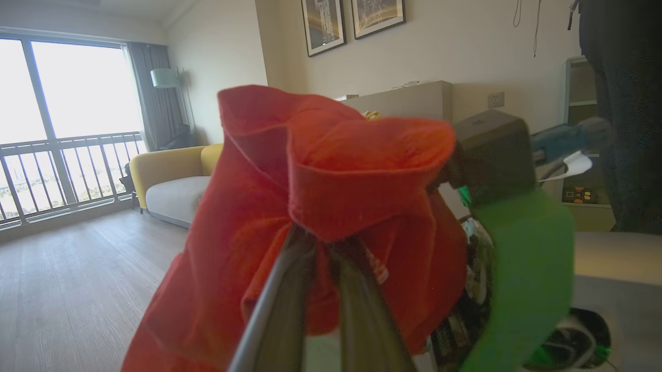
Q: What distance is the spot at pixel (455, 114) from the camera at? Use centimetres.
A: 161.7 cm.
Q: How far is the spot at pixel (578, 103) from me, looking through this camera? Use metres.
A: 1.218 m.
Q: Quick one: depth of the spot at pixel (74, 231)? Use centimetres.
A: 225.1 cm.
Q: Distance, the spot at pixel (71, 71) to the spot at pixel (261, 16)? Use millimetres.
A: 2270 mm.
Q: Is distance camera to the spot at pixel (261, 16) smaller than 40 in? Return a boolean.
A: False
